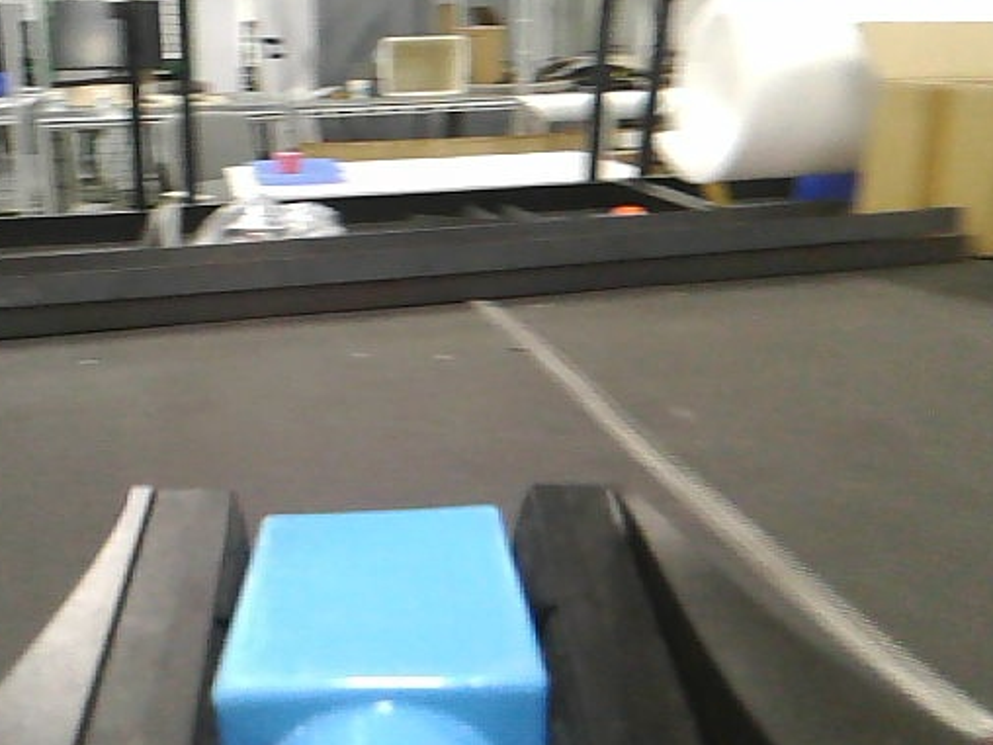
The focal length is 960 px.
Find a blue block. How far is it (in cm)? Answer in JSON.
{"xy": [384, 673], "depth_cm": 8.3}
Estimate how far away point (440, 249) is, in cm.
118.5
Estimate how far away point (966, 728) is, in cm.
47.2
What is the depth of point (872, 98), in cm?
145.7
